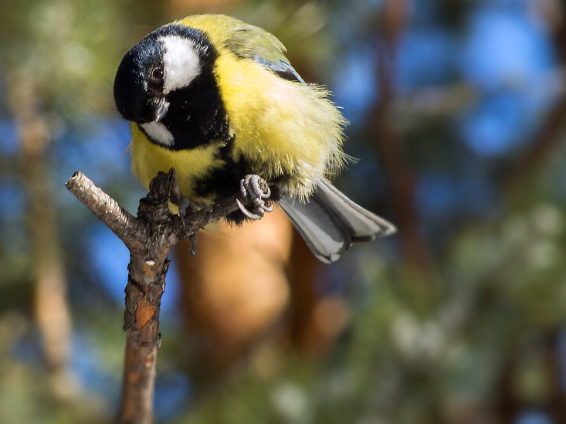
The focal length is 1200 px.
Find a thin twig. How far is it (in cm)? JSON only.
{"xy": [144, 276], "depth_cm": 37.4}
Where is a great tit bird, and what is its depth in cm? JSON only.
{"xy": [238, 127], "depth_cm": 46.8}
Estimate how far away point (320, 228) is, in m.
0.51
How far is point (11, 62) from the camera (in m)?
0.63
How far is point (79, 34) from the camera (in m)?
0.62
